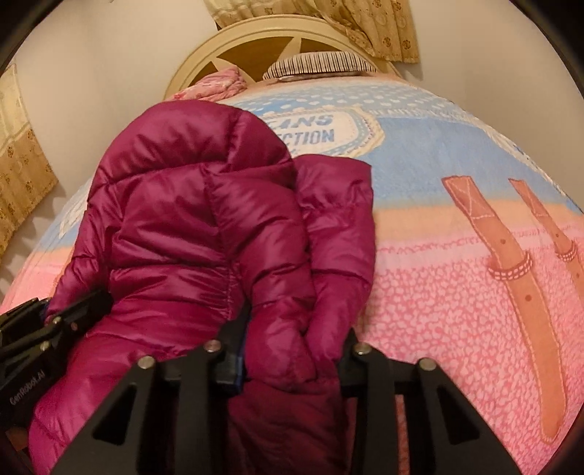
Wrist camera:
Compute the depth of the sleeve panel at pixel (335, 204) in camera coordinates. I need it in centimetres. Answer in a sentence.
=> The camera sees the sleeve panel at pixel (335, 204) at a depth of 12.4 cm.
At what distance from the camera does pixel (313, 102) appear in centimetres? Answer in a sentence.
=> As far as I can tell, pixel (313, 102) is 48.0 cm from the camera.
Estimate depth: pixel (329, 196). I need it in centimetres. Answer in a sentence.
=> Pixel (329, 196) is at a depth of 12.5 cm.
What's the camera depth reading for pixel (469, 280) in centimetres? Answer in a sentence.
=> Pixel (469, 280) lies at roughly 11.5 cm from the camera.
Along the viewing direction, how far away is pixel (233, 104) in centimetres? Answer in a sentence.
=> The picture puts pixel (233, 104) at a depth of 71.7 cm.
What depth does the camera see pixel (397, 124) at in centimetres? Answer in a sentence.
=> In this image, the depth of pixel (397, 124) is roughly 30.9 cm.
